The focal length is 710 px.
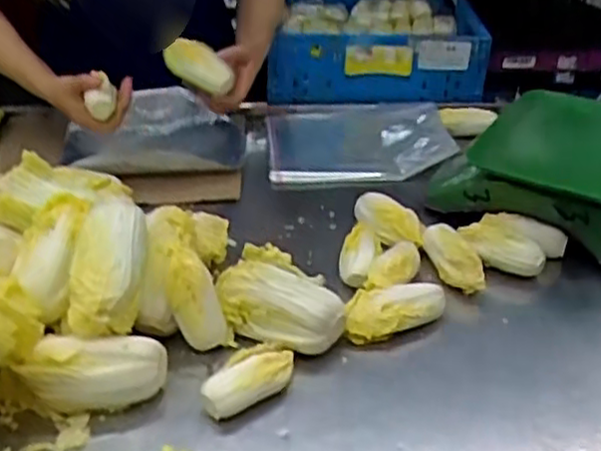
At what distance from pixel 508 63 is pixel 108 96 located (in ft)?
2.074

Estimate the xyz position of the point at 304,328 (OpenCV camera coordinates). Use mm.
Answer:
(4, 111, 772)

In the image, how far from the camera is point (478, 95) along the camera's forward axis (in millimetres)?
1237

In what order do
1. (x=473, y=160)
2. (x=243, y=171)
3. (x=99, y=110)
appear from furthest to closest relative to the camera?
1. (x=243, y=171)
2. (x=99, y=110)
3. (x=473, y=160)

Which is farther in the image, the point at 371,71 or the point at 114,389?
the point at 371,71

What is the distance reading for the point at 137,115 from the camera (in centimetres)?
130.1

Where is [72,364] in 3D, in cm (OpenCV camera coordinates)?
(-22.2, 13.5, 70.5)

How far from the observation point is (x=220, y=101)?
110.0 cm

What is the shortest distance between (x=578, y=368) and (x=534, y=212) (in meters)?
0.230

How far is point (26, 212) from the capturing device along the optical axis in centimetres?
86.4

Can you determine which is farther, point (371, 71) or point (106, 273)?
point (371, 71)

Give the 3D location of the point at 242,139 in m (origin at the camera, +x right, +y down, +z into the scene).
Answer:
(-0.104, -0.156, 1.300)

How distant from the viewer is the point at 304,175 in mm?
1128

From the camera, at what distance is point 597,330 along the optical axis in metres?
0.801

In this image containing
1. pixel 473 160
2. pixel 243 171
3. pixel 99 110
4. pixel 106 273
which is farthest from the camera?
pixel 243 171

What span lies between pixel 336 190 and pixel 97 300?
1.593 ft

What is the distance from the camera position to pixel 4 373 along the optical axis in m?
0.741

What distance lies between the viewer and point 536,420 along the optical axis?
27.58 inches

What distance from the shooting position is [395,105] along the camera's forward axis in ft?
4.025

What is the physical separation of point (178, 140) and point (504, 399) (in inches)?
30.72

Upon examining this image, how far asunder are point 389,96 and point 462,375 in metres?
0.628

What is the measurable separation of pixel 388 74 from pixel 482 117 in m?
0.195

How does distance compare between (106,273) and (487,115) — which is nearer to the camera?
(106,273)
